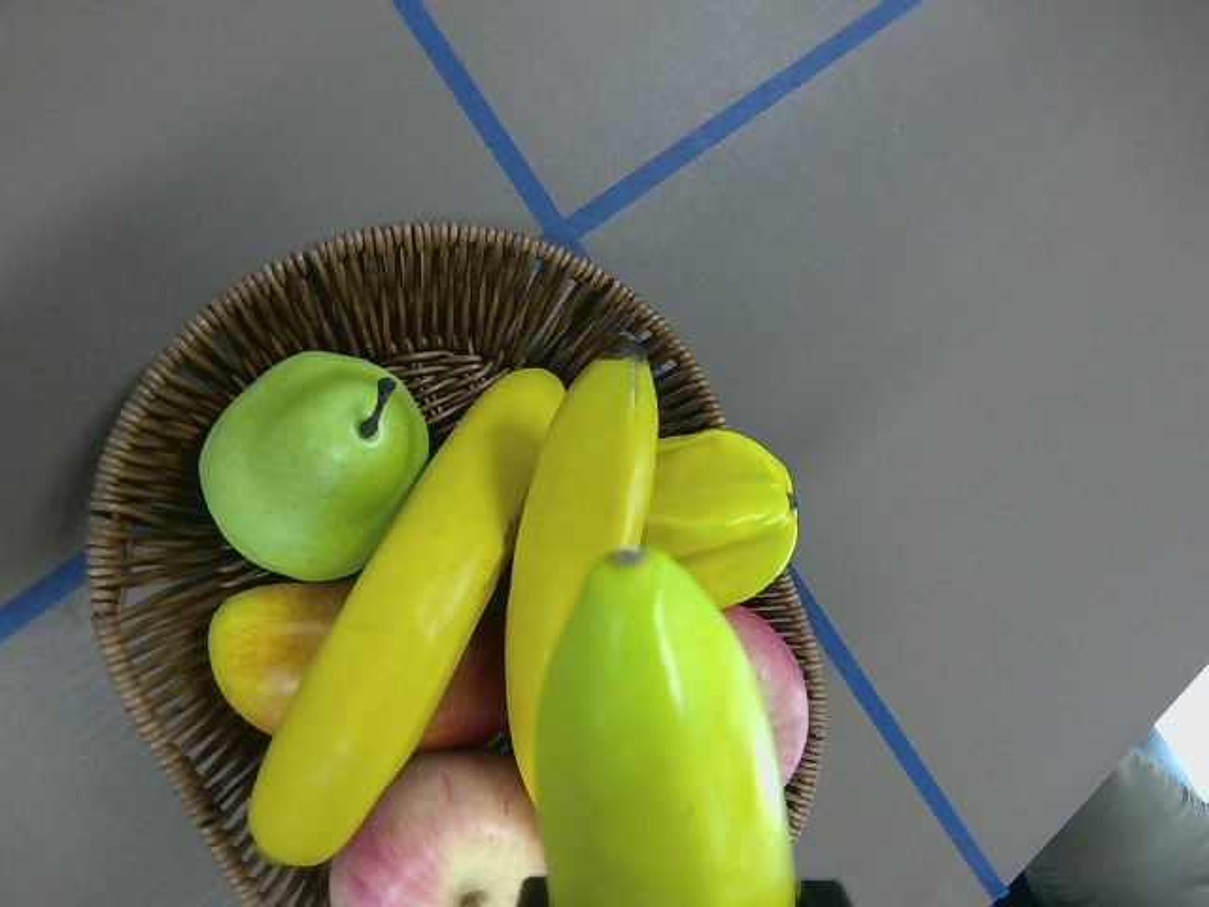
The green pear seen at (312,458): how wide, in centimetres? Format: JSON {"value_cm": 6.5}
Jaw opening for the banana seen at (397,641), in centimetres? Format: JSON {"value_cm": 3.7}
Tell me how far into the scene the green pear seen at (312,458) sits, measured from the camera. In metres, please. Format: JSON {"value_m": 0.253}
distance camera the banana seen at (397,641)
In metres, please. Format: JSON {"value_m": 0.251}
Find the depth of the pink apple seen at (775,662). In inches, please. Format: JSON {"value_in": 12.6}
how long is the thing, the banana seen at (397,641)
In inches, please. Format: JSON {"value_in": 7.0}
